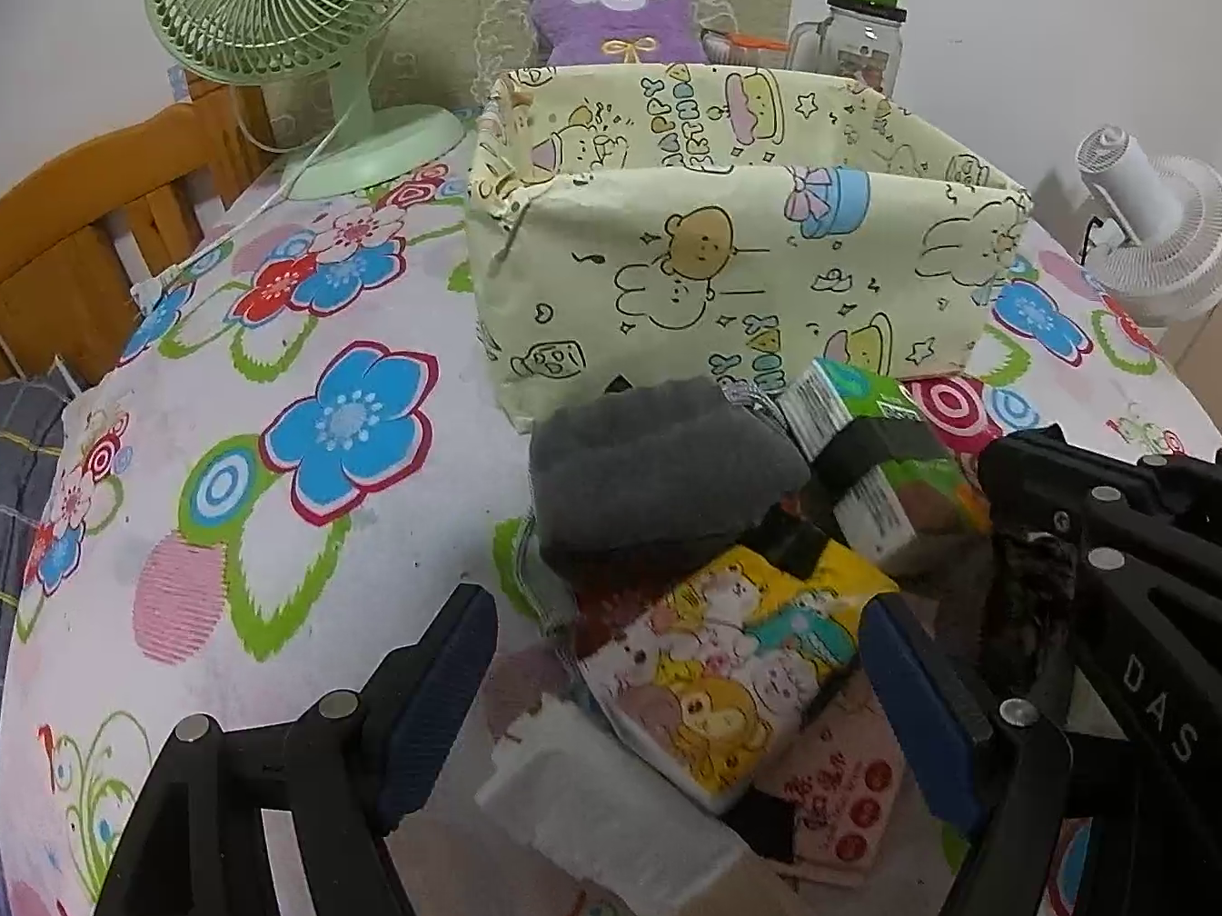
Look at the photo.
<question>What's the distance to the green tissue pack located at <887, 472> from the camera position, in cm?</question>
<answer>approx. 15.4 centimeters</answer>
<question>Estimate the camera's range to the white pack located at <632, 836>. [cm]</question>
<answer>approx. 10.8 centimeters</answer>
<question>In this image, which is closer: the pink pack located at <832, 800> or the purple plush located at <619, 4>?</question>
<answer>the pink pack</answer>
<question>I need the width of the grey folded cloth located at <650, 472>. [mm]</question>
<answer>approx. 76 millimeters</answer>
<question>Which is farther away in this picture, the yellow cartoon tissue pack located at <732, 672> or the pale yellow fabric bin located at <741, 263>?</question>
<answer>the pale yellow fabric bin</answer>
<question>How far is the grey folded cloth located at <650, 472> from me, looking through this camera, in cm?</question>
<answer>approx. 16.0 centimeters</answer>
